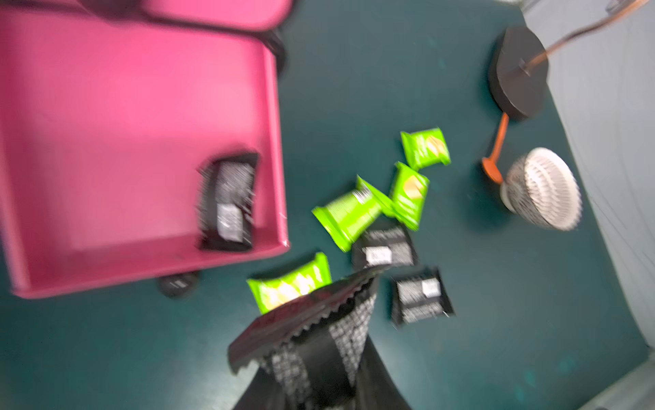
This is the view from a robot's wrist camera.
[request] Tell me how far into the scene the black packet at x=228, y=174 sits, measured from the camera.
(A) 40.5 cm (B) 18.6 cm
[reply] (B) 18.6 cm
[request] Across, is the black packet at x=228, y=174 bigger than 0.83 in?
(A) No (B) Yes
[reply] (B) Yes
